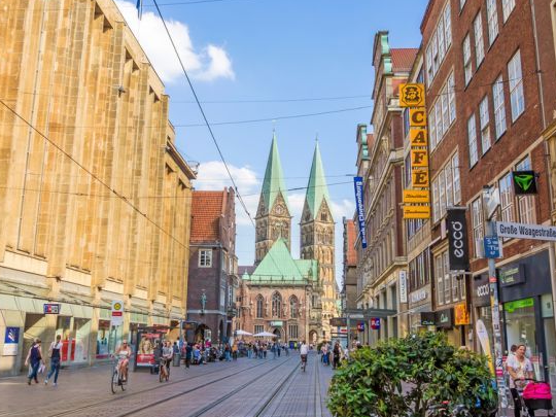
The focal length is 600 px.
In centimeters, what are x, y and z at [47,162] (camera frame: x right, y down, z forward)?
(-1065, -215, 2761)

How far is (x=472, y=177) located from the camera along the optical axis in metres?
20.6

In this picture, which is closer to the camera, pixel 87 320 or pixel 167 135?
pixel 87 320

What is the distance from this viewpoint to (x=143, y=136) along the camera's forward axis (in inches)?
1665

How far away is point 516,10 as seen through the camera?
635 inches

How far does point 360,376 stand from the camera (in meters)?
6.89

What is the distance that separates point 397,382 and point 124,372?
47.1ft

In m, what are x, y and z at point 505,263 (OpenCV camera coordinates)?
(6.52, 1.57, 17.11)

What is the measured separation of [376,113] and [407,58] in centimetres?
473

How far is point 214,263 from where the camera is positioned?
66.9 meters

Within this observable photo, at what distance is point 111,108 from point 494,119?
24171 mm

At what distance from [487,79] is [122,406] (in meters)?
14.4

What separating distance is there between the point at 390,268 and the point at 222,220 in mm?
34305

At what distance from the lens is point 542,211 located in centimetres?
1435

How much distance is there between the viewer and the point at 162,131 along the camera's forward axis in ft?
156

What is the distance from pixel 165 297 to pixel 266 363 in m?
10.4

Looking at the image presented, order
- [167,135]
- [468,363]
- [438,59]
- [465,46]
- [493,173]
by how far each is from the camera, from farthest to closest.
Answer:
[167,135]
[438,59]
[465,46]
[493,173]
[468,363]

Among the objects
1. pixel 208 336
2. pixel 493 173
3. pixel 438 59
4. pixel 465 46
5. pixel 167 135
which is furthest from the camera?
pixel 208 336

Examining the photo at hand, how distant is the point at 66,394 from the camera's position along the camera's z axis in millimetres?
17302

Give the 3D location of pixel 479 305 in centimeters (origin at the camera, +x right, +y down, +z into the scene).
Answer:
(654, 314, 1937)

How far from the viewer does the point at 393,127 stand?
3577 centimetres

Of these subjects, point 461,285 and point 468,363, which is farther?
point 461,285
